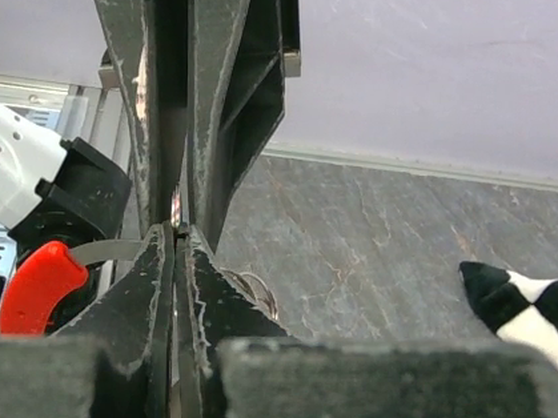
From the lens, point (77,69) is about 0.676 m away.
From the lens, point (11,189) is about 0.359 m away.
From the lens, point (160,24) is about 0.166 m away.
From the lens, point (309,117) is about 0.764 m away.
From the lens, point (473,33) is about 0.700 m away.
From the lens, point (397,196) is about 0.701 m away.
